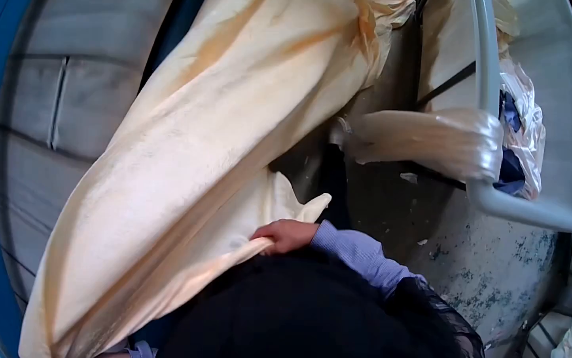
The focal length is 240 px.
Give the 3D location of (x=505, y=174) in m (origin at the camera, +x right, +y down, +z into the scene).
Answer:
(0.826, -0.009, 0.635)

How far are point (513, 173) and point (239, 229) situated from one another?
957mm

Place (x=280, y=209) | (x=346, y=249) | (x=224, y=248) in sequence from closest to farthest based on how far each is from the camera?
1. (x=346, y=249)
2. (x=224, y=248)
3. (x=280, y=209)

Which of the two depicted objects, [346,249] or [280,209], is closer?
[346,249]

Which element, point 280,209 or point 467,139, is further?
point 280,209

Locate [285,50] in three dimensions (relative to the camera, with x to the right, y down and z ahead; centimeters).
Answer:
(-0.2, -31.1, 53.3)

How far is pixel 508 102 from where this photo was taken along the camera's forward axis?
58.9 centimetres

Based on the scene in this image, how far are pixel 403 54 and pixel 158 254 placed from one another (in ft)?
4.21

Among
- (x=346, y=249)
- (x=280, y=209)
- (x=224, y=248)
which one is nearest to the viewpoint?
(x=346, y=249)

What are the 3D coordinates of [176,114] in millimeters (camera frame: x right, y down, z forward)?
(-157, -91, 313)

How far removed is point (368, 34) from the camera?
103.4cm

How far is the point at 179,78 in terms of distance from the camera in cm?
36.2

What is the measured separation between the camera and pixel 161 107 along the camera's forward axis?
29.5 cm

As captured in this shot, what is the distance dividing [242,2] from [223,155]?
44.5 cm

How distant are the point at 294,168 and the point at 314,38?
70.5 centimetres

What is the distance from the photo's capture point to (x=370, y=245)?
388mm

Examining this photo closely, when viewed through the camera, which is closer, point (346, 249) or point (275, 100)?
point (346, 249)

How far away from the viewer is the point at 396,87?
103.6 centimetres

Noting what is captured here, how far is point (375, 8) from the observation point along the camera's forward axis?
1047 mm

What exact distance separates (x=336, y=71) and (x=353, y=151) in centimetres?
39.0

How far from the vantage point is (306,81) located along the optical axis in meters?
0.53

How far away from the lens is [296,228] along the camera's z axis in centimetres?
41.4

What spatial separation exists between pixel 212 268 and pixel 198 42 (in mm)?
426
